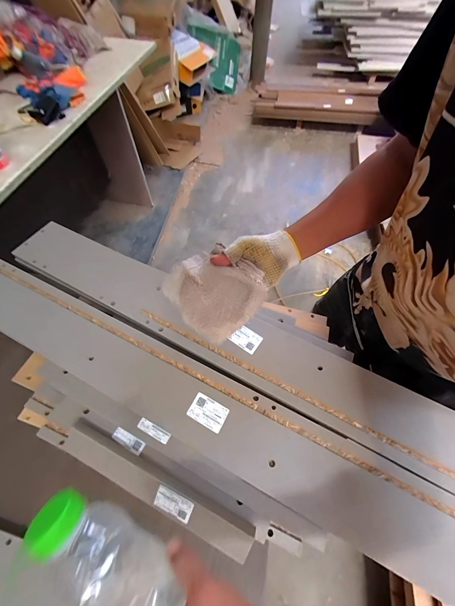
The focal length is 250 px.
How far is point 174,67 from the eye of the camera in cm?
184.0

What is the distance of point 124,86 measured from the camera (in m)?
1.133

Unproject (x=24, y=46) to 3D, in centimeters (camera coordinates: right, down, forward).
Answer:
(-72.1, -91.4, 87.8)

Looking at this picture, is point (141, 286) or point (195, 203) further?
point (195, 203)

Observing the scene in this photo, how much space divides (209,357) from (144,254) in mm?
1169

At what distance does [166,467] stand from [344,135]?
2.598 metres

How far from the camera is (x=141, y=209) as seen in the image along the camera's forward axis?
1652mm

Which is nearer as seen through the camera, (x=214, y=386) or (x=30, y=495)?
(x=214, y=386)

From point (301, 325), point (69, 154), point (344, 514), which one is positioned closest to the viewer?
point (344, 514)

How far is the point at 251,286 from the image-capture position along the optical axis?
395 mm

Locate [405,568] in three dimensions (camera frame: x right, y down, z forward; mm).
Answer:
(221, 330, 306)

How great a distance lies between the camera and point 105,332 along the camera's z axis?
477 mm

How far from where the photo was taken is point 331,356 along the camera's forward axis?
1.476 ft

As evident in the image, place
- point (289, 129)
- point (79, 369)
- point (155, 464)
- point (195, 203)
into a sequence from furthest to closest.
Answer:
point (289, 129) > point (195, 203) > point (79, 369) > point (155, 464)

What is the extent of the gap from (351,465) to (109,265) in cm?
57.3

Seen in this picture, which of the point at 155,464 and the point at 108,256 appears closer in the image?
the point at 155,464

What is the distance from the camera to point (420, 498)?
1.144 ft

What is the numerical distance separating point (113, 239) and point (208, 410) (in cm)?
141.6

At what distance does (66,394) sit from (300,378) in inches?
16.71

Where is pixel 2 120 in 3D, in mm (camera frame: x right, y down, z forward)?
(-706, -574, 774)

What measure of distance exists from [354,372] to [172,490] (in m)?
0.355

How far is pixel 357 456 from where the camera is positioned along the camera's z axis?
1.234 ft

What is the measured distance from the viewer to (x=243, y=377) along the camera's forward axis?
43.8 cm
